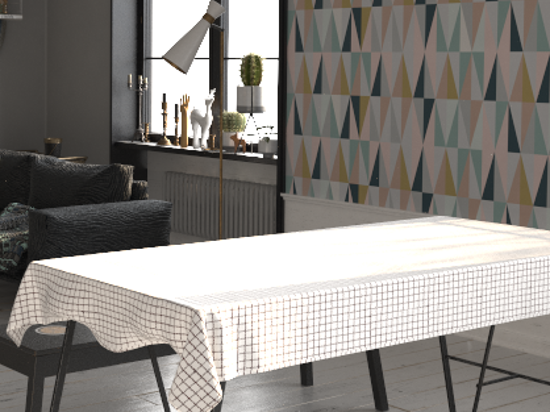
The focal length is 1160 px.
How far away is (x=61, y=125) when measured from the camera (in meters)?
8.85

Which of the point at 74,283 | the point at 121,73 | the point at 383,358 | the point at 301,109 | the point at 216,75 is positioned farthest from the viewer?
the point at 121,73

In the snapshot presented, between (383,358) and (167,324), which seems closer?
(167,324)

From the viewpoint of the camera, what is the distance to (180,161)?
324 inches

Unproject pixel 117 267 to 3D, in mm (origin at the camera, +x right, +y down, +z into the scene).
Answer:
(-454, 179, 3363)

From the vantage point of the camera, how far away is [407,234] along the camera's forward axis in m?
4.14

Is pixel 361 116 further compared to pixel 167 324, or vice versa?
pixel 361 116

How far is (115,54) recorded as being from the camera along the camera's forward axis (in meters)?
8.23

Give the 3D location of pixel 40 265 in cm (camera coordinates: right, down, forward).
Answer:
(-68, 17, 337)

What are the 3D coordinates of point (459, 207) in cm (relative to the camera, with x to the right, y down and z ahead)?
(93, 0, 607)

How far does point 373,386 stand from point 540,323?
4.38ft

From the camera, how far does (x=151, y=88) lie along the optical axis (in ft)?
27.9

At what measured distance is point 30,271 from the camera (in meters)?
3.41

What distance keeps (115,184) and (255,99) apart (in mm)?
1105

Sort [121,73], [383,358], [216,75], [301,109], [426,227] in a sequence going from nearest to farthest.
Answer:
[426,227] < [383,358] < [301,109] < [216,75] < [121,73]

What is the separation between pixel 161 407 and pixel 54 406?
4.13 ft

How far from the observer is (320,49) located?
671cm

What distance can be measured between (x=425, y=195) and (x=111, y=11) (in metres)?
3.06

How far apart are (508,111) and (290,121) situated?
5.06 feet

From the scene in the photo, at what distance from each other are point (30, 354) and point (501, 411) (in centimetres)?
204

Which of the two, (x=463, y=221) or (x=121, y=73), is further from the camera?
(x=121, y=73)

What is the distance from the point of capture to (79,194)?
6617mm

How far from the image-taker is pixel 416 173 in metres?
6.26
